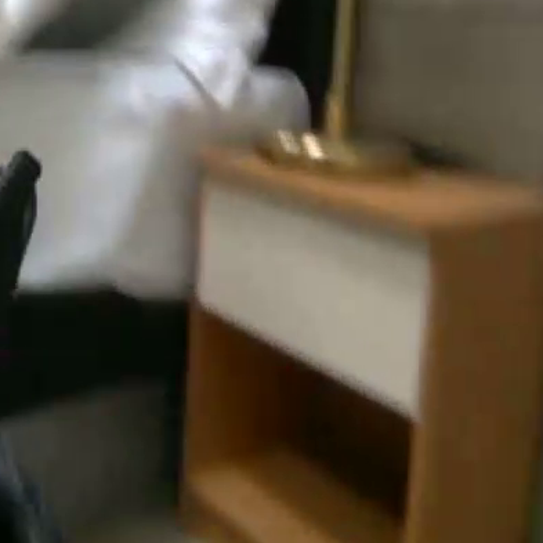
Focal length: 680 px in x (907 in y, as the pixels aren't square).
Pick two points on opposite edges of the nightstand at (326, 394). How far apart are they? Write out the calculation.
Real size ~ 47.2 cm
Opposite edges: (189, 380), (540, 416)
Size in pixels = sqrt((540 - 189)**2 + (416 - 380)**2) = 353 px
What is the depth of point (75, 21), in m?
0.90
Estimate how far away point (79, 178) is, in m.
0.80
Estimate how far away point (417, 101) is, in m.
1.01
